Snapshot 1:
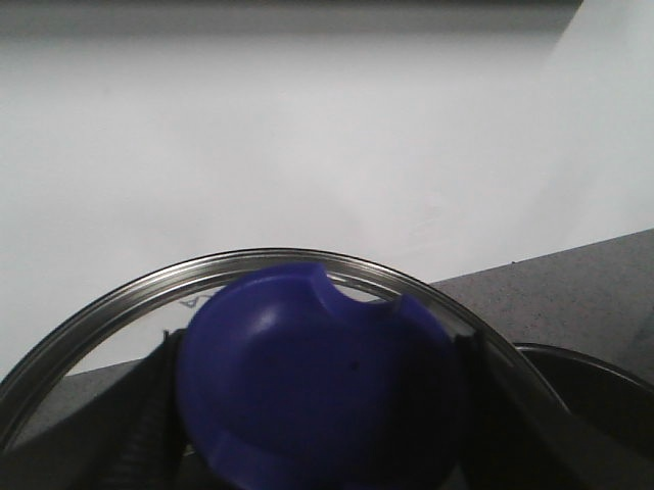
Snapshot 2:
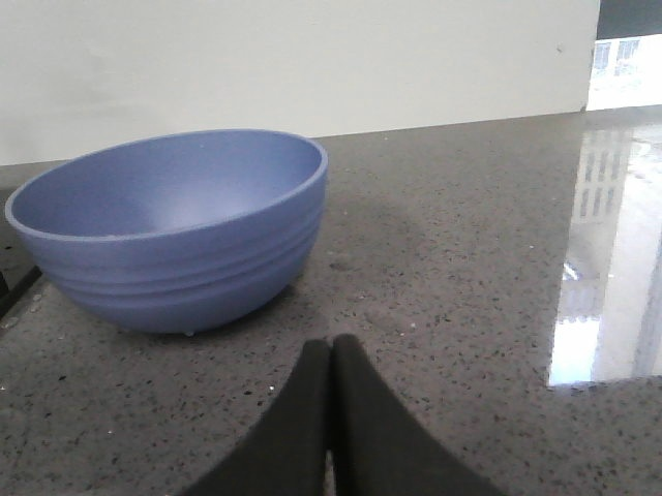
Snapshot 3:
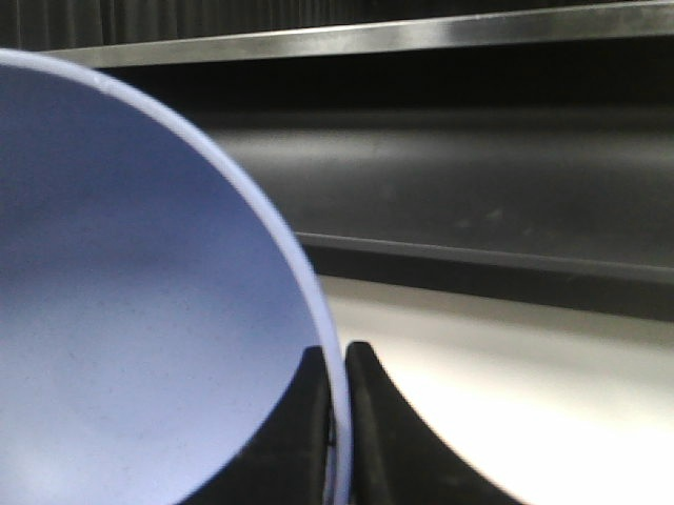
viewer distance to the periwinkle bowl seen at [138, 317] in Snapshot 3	147 mm
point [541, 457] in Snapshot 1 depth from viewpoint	71 mm
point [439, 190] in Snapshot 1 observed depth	454 mm
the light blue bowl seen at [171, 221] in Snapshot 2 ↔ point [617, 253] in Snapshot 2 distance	265 mm
